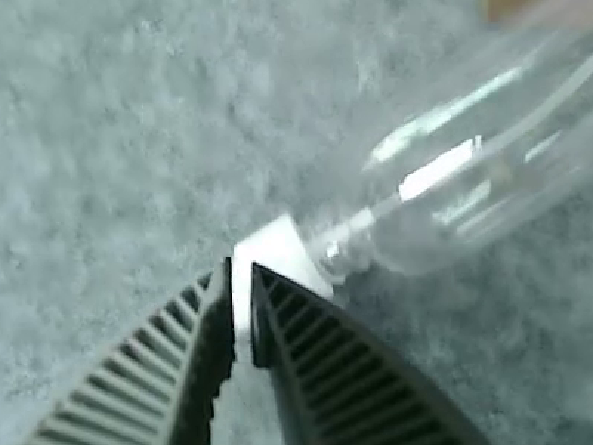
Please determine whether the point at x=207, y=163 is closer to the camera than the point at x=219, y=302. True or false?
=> false
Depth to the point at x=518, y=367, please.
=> about 6.2 in
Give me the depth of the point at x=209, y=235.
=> about 6.9 in
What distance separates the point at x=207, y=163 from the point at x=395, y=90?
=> about 2.1 in
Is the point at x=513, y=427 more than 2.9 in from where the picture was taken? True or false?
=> true
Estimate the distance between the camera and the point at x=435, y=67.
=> about 6.9 in
